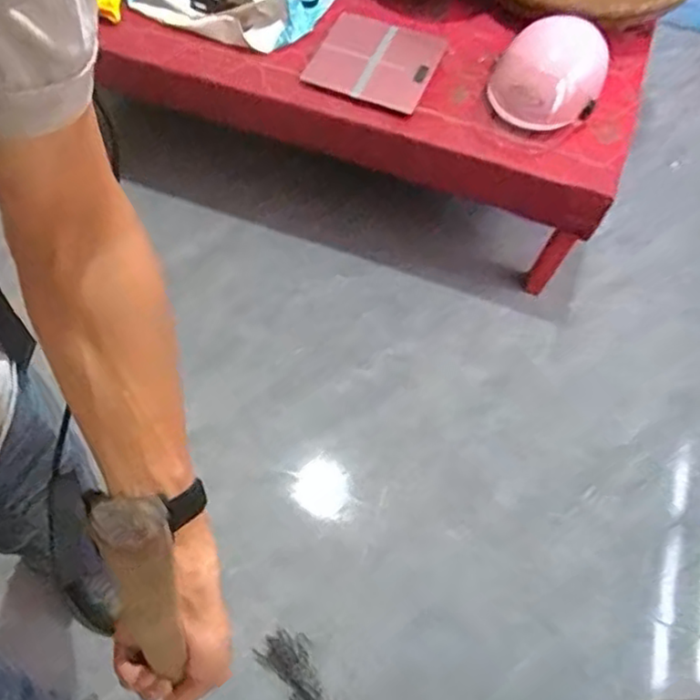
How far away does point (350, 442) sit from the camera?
153.0 centimetres

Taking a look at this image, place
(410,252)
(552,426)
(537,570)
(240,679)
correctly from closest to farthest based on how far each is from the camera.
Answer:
(240,679) < (537,570) < (552,426) < (410,252)

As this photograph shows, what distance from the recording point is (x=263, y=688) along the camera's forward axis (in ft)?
3.987

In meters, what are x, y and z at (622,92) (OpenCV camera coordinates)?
(0.629, -0.604, 1.706)

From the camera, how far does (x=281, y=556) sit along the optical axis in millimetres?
1367

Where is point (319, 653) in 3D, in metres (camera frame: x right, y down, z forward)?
(-0.063, 0.588, 1.275)

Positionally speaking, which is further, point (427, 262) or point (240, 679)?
point (427, 262)

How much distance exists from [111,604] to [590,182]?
4.320 ft

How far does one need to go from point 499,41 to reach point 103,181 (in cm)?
148.8

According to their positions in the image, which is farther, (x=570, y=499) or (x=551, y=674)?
(x=570, y=499)

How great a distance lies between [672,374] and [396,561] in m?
0.858

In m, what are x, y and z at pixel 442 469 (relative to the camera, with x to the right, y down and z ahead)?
(0.199, 0.271, 1.531)

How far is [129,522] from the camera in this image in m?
0.210

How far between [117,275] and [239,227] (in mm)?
1403

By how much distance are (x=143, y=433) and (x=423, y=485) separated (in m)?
1.161

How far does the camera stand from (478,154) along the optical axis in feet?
5.011

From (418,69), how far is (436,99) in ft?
0.306

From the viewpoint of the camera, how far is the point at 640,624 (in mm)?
1388

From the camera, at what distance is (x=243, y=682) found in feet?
3.965

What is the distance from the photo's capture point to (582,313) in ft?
6.004

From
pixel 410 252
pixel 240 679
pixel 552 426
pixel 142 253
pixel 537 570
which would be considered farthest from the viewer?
pixel 410 252

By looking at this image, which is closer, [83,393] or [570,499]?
[83,393]

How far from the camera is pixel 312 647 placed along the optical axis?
50.37 inches
